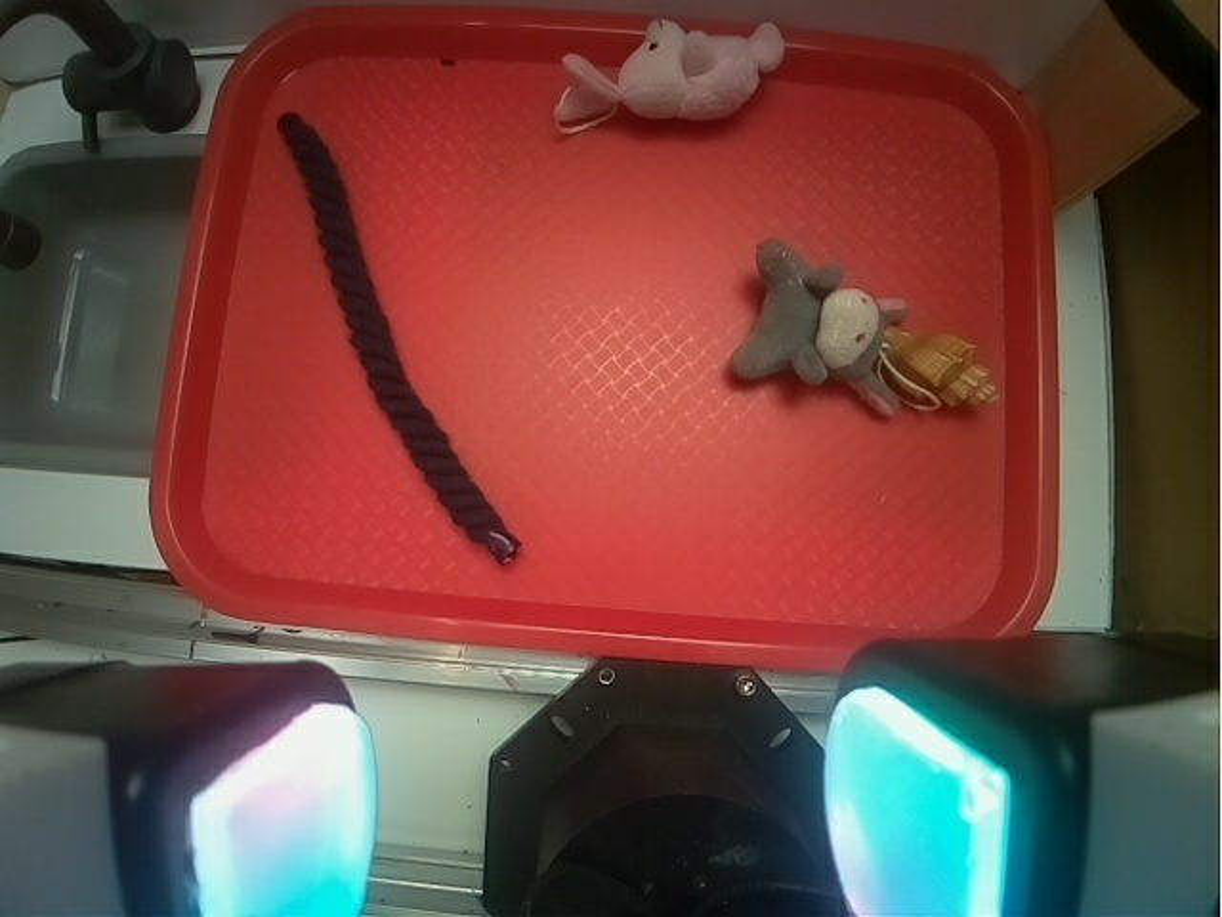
How about the tray, does it exceed 430 mm across? Yes or no? no
Which is closer to the camera if you compare the grey toy located at column 812, row 331 and the sink? grey toy
Roughly how long would you say the tray is? In mm, please. 418
